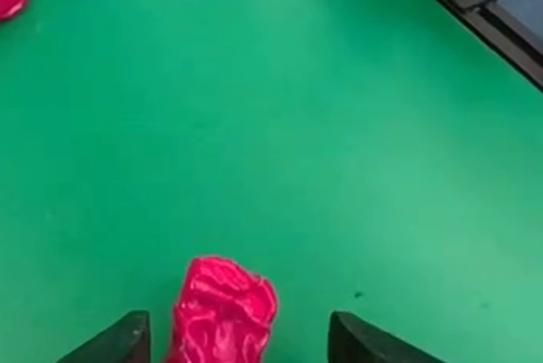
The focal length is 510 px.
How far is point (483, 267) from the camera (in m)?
0.144
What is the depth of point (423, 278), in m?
0.140
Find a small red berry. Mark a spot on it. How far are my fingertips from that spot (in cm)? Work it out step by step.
Where the fingertips would meet: at (245, 331), depth ≈ 11.0 cm
Small red berry: at (220, 332), depth ≈ 10.5 cm
Ahead = object depth - fingertip depth = 10.5 - 11.0 = -0.5 cm
Right of the fingertips ≈ -0.6 cm
Down from the fingertips ≈ -0.1 cm
Total distance = sqrt(ahead^2 + right^2 + down^2) = sqrt((-0.5)^2 + (-0.6)^2 + (-0.1)^2) = 0.8 cm
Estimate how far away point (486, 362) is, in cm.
13.1
